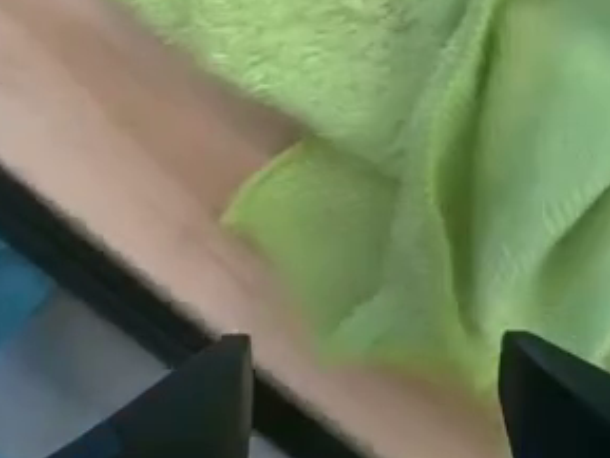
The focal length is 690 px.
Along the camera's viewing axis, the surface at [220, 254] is 19.8 centimeters out.
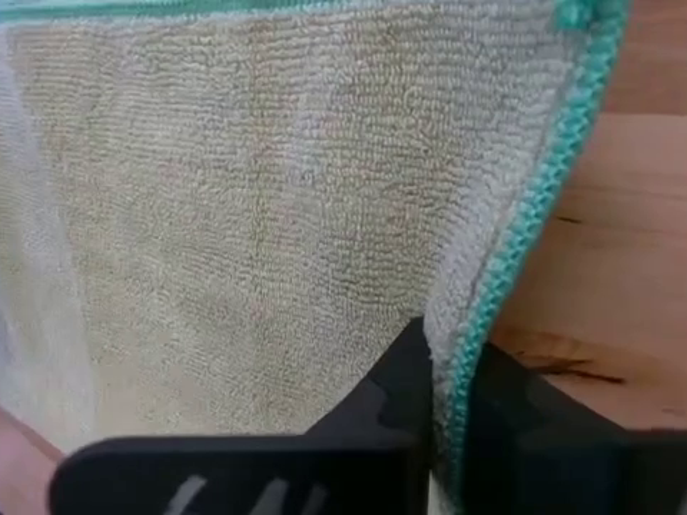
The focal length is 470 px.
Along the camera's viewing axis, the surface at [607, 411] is 8.9 centimeters out.
